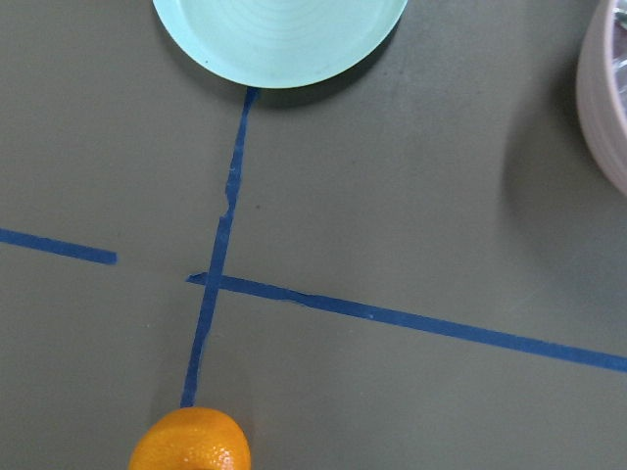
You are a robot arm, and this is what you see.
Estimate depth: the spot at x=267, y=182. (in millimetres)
326 millimetres
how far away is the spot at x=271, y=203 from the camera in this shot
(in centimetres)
32.5 centimetres
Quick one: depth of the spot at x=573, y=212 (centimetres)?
31.3 centimetres
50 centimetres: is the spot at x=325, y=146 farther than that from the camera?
nope
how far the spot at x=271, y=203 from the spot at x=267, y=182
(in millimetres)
15 millimetres
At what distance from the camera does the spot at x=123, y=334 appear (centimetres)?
32.7 centimetres
